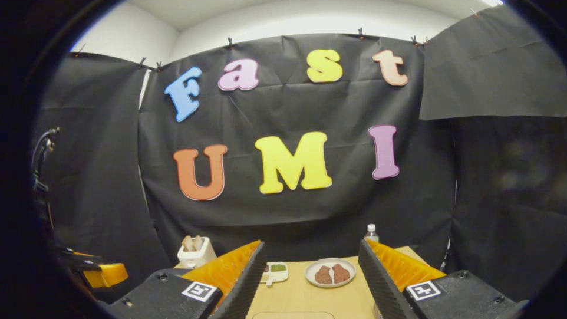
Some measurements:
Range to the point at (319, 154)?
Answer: about 937 mm
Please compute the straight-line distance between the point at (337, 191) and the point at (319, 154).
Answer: about 229 mm
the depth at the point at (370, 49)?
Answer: about 970 mm
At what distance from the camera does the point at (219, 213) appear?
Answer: about 912 mm
